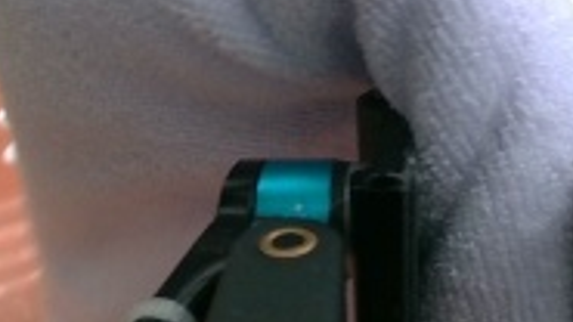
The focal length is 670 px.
i need the depth for the towel at column 274, row 44
A rough figure will do.

0.09 meters

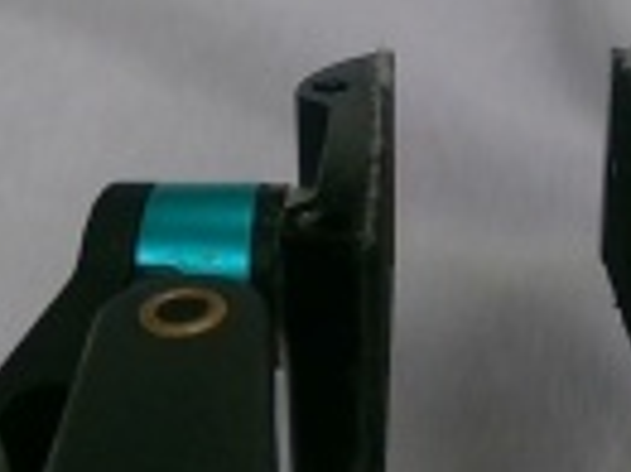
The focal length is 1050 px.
i need the depth for the spot at pixel column 546, row 98
A rough figure will do.

0.16 meters

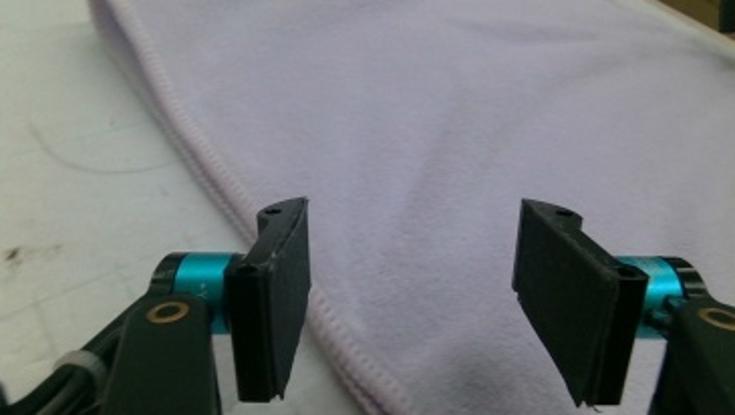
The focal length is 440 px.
i need the depth for the flat lilac fleece cloth at column 468, row 121
A rough figure will do.

0.20 meters

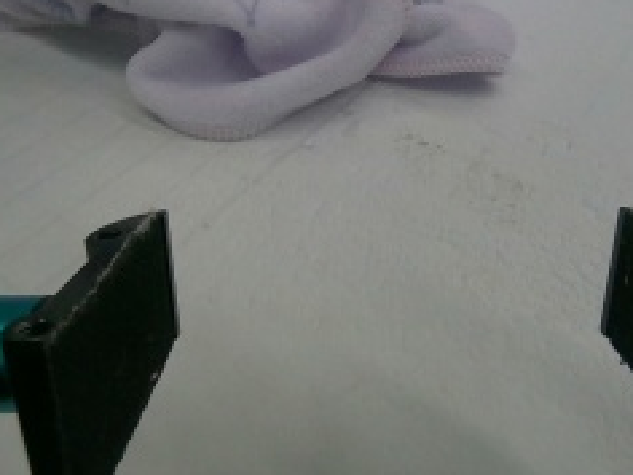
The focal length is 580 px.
i need the depth for the spot at pixel column 347, row 428
A rough figure will do.

0.13 meters

